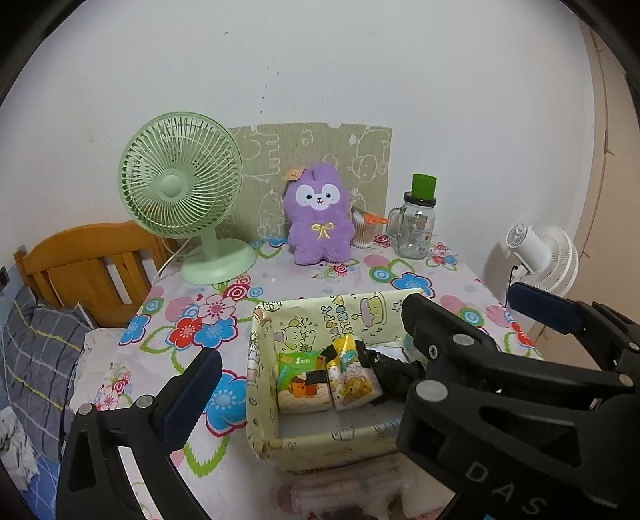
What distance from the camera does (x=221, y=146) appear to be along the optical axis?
11.81 inches

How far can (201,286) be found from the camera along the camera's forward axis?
441 mm

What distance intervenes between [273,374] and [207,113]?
21.47 inches

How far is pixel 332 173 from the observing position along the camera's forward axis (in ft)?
1.68

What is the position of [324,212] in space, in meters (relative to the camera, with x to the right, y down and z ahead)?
(0.003, -0.133, 0.477)

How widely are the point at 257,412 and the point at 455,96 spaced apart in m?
0.75

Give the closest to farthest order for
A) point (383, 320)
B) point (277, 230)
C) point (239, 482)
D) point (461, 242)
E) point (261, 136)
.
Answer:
point (239, 482) → point (383, 320) → point (261, 136) → point (277, 230) → point (461, 242)

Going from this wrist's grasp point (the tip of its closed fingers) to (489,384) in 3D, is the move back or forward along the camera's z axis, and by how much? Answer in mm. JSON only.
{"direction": "back", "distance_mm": 76}

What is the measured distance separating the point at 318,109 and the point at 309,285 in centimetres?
38.9

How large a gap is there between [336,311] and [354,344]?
42 mm

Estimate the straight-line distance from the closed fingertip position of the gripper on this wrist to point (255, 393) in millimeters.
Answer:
83

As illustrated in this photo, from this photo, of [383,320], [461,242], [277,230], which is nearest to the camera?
[383,320]

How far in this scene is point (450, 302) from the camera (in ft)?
1.33

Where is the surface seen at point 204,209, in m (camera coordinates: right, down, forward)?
(-0.183, -0.109, 0.339)

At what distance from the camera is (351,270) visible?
489 millimetres

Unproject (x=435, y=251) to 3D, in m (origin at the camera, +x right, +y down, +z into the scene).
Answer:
(0.282, -0.071, 0.566)

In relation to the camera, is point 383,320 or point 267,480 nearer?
point 267,480

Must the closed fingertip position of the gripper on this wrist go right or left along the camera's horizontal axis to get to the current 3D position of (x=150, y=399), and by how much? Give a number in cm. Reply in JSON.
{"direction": "left", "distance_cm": 6.1}

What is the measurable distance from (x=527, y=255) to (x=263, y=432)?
78.4cm

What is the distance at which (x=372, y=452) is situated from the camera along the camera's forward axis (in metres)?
0.17

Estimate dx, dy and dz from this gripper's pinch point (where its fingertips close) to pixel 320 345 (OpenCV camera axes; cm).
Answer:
(-0.2, 4.4, 15.8)

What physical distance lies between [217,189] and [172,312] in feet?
0.75

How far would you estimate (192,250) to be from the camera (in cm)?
52.1

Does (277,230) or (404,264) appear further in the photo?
(277,230)

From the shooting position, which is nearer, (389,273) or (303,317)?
(303,317)

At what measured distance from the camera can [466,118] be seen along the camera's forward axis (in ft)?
1.55

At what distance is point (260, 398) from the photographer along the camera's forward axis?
6.83 inches
